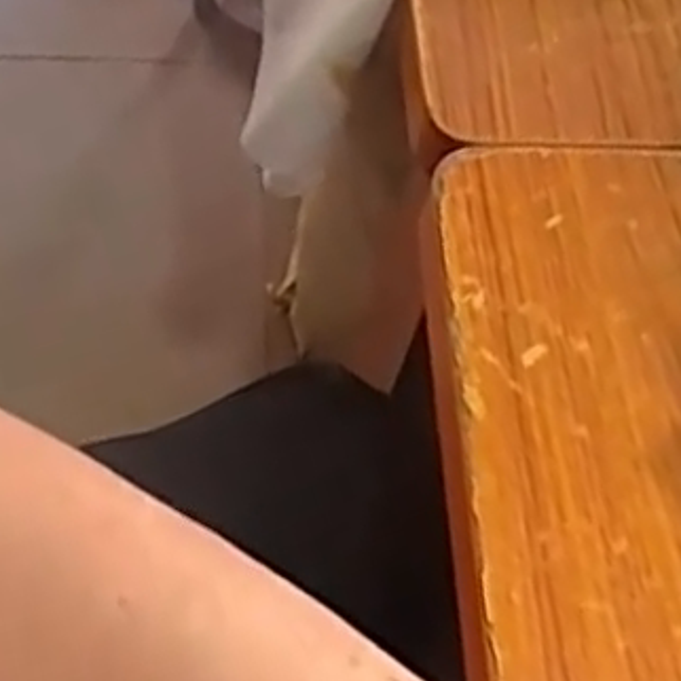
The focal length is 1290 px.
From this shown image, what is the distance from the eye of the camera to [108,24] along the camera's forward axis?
1.311m

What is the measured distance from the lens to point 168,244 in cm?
115.7

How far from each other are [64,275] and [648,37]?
0.756 metres

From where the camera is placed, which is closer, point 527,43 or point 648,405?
point 648,405

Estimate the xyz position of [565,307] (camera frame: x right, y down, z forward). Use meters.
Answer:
(0.075, -0.011, 0.436)

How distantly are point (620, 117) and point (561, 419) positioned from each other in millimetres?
124

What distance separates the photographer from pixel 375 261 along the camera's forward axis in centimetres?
98.6

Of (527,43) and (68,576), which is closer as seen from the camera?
(68,576)

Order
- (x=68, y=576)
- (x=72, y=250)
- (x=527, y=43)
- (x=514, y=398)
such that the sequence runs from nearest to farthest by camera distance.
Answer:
1. (x=68, y=576)
2. (x=514, y=398)
3. (x=527, y=43)
4. (x=72, y=250)

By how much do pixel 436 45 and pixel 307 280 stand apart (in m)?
0.581

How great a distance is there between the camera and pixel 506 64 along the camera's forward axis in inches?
18.86

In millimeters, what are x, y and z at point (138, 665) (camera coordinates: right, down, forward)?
(-47, 74, 299)

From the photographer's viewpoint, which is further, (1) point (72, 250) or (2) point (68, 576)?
(1) point (72, 250)

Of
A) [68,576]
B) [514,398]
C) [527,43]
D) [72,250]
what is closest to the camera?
[68,576]

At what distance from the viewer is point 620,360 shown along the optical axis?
0.429 metres

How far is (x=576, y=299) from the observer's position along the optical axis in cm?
43.7

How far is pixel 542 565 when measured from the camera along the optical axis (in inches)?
15.61

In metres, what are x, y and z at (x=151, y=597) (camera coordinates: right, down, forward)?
(-0.045, 0.061, 0.309)

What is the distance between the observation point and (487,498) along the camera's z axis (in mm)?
405

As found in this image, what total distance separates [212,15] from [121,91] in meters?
0.131

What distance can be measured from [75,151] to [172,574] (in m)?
0.907

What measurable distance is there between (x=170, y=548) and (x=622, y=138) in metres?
0.242

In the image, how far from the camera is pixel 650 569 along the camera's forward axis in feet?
1.312
